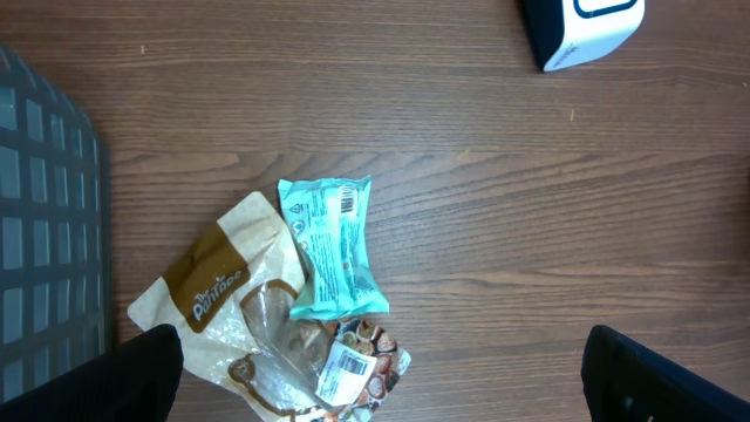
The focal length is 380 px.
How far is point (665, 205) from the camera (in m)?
0.419
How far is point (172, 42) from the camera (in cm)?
35.0
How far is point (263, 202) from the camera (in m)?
0.335
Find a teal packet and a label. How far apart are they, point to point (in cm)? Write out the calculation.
Teal packet: at (324, 204), depth ≈ 33.5 cm
Label: at (347, 371), depth ≈ 30.7 cm
Offset across the image ≈ 13.7 cm
Depth offset = 33.5 − 30.7 = 2.8 cm
Distance = √(offset across the image² + depth offset²) = √(13.7² + 2.8²) = 14.0 cm
